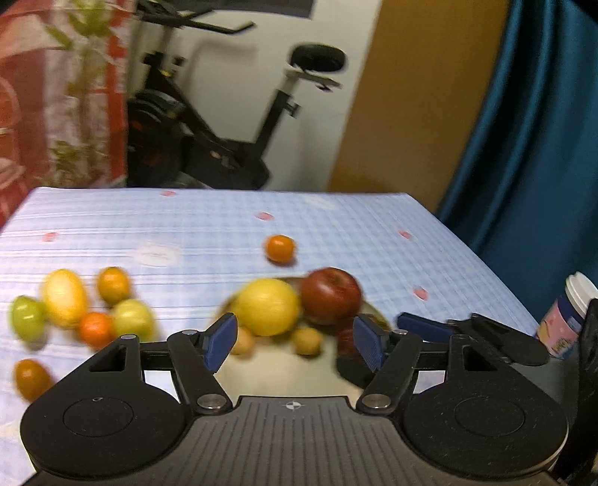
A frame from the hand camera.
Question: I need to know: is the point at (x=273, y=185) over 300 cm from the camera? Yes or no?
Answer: no

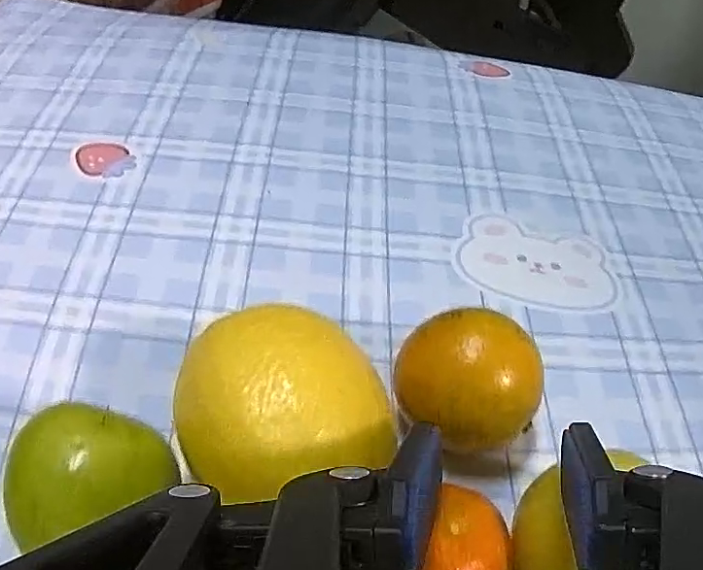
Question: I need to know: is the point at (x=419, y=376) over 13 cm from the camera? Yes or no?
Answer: yes

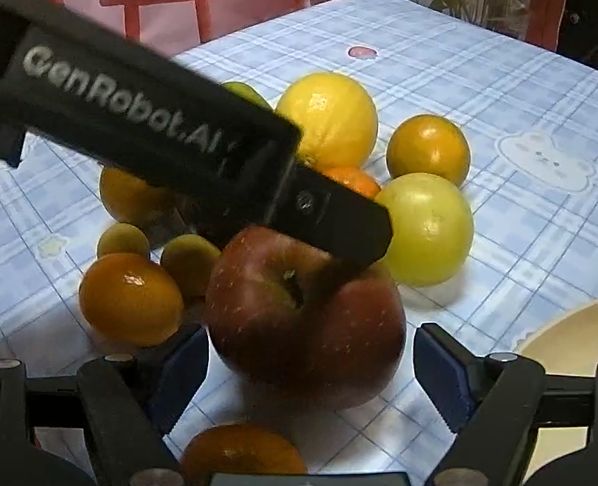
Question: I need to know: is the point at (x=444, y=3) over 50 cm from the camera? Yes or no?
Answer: yes

